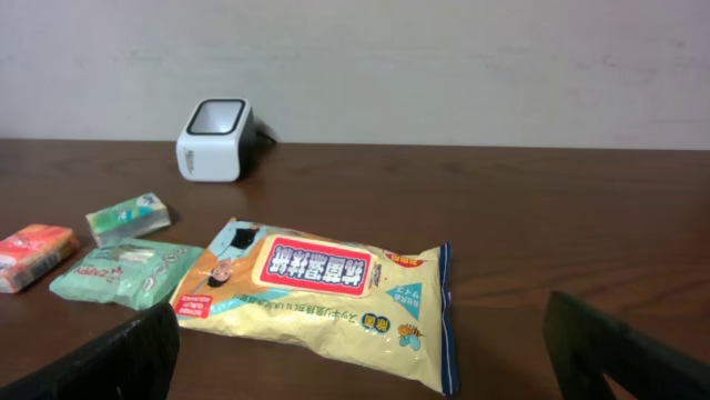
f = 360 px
**Question:** Starting at the yellow pack in the picture, which direction, left or right, leads horizontally to the mint-green packet at column 131, row 271?
a: left b: right
**Answer:** a

**Question:** If the camera had to face the mint-green packet at column 131, row 271 squarely, which way would it rotate, right or left?
a: right b: left
**Answer:** b

**Question:** Gripper yanks the yellow pack sideways, camera view: which way does it go, left or right?
a: left b: right
**Answer:** b

